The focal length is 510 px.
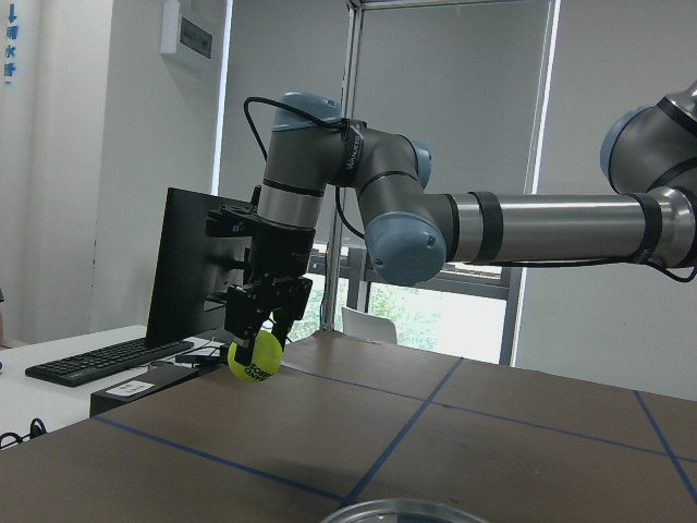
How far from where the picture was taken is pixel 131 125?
90.36 inches

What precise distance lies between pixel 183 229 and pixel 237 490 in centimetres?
59.9

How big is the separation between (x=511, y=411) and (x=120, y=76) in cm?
212.0

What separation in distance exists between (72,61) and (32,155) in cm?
45.0

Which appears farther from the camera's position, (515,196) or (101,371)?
(101,371)

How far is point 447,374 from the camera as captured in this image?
3.738 feet

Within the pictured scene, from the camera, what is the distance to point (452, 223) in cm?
50.6

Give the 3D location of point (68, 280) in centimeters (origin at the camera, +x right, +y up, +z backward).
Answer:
(-123.7, -7.4, -222.6)

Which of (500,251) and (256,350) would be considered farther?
(256,350)

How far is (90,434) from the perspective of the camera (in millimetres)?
670

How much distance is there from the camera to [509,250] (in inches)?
20.47

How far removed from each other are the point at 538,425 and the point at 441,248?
55.3 cm

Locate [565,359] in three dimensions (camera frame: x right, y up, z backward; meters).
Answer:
(0.977, -0.429, -2.273)

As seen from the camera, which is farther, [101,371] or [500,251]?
[101,371]

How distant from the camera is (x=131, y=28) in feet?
7.339

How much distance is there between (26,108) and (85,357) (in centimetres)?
153.6

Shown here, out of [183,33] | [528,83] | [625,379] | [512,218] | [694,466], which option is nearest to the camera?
[512,218]

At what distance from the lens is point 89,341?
1.418m

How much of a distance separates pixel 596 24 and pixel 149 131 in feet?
6.834

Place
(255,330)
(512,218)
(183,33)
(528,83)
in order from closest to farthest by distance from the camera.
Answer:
(512,218) → (255,330) → (528,83) → (183,33)

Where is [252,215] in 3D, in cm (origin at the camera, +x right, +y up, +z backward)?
(-11.3, 5.7, -59.1)

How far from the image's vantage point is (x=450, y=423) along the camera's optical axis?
2.784ft

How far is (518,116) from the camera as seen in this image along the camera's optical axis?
237.7cm
